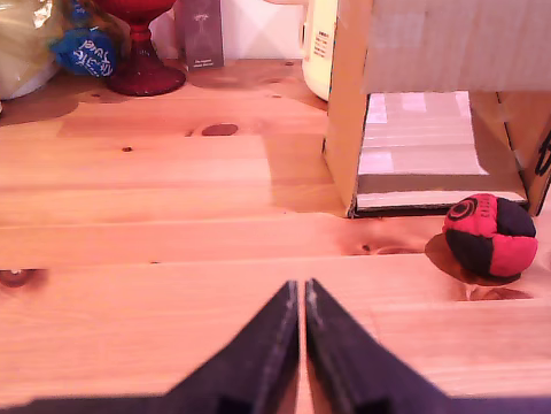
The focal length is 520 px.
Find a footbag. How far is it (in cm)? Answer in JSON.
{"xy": [493, 236], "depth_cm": 32.4}
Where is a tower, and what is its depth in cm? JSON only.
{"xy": [462, 74], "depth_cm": 33.6}
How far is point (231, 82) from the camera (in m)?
0.615
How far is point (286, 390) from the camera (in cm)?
9.5
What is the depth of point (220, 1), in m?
0.663
